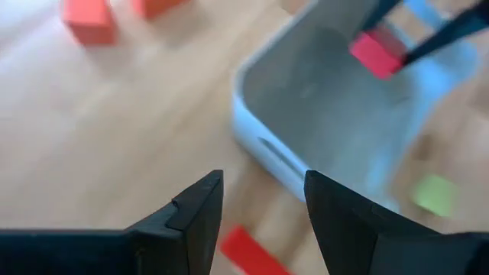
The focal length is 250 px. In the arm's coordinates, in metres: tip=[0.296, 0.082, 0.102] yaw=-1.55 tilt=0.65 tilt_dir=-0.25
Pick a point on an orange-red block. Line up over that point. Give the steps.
Orange-red block: pixel (87, 14)
Going straight down, the gripper lands at: (231, 196)
Error right in the image ≈ -0.127 m
Error up in the image ≈ 0.145 m
Image right, in the arm's axes = (cos(yaw), sin(yaw)) = (cos(-1.55), sin(-1.55)) = (0.021, -1.000)
Image up, in the arm's axes = (-sin(yaw), cos(yaw)) = (1.000, 0.021)
Move = error right * image right + error up * image up = -0.127 * (0.021, -1.000) + 0.145 * (1.000, 0.021) = (0.142, 0.130) m
New position = tip + move = (0.296, 0.082) + (0.142, 0.130) = (0.438, 0.212) m
Length of the move = sqrt(0.142^2 + 0.130^2) = 0.193 m
Lined up to begin with (within 0.02 m)? 0.193 >= 0.02, so no
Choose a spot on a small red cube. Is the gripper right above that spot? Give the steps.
Small red cube: pixel (377, 48)
Going straight down, the gripper lands at: (231, 196)
Error right in the image ≈ 0.086 m
Error up in the image ≈ 0.094 m
Image right, in the arm's axes = (cos(yaw), sin(yaw)) = (cos(-1.55), sin(-1.55)) = (0.021, -1.000)
Image up, in the arm's axes = (-sin(yaw), cos(yaw)) = (1.000, 0.021)
Move = error right * image right + error up * image up = 0.086 * (0.021, -1.000) + 0.094 * (1.000, 0.021) = (0.096, -0.084) m
New position = tip + move = (0.296, 0.082) + (0.096, -0.084) = (0.392, -0.002) m
Length of the move = sqrt(0.096^2 + (-0.084)^2) = 0.128 m
Lined up (within 0.02 m)? 0.128 >= 0.02, so no
